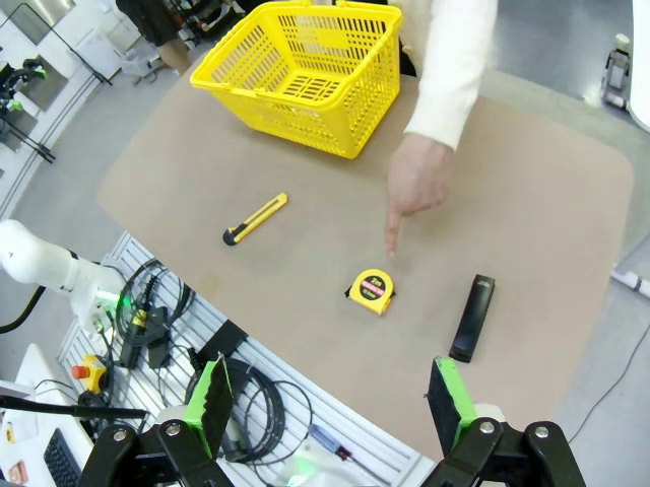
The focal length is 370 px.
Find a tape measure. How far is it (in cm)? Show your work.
Position in the image: (373, 291)
Endpoints: (355, 278), (390, 299)
Size in pixels = sqrt((390 - 355)**2 + (299 - 278)**2) = 41 px
True size ~ 6.2 cm
Depth = focal length * true size / size in pixels = 370 * 6.2 / 41 = 56.0 cm
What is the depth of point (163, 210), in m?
0.786
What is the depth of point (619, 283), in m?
1.162
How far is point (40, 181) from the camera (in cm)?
299.9
